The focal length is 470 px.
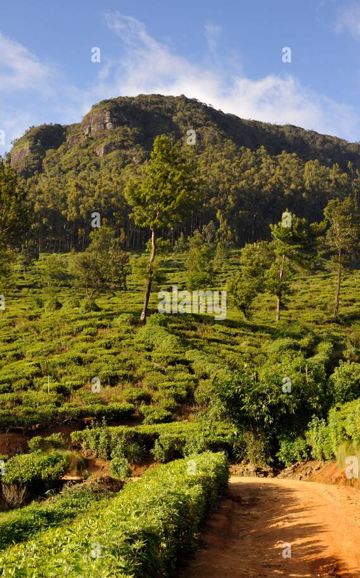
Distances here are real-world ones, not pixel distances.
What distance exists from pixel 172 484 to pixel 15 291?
53152 millimetres

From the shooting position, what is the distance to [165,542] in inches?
253

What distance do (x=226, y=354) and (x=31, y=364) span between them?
12.4 meters

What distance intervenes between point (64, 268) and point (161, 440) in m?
56.2

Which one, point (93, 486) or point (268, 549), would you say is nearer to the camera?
point (268, 549)

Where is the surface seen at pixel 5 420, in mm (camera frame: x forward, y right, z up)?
(20927, -7785, -5875)

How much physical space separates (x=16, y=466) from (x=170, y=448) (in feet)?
19.6

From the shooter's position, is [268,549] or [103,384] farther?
[103,384]

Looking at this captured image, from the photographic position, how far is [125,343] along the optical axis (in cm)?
3321

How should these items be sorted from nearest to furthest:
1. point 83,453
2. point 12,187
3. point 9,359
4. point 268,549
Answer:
1. point 268,549
2. point 83,453
3. point 9,359
4. point 12,187

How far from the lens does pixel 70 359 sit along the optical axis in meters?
30.1

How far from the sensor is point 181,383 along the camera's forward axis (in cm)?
2613

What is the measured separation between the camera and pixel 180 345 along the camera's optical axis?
3229 centimetres

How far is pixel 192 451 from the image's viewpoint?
714 inches

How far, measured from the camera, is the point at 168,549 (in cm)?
669

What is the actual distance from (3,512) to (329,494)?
8.91m

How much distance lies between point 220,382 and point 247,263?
3194cm

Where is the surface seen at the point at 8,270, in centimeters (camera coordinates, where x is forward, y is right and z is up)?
(3966, -1405, 141)

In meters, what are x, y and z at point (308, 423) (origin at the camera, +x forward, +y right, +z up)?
(19.13, 5.34, -5.61)

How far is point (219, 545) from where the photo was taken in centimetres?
919

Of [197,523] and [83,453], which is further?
[83,453]

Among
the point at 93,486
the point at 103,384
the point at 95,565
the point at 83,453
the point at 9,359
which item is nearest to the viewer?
the point at 95,565

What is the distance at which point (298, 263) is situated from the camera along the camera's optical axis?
47.5m
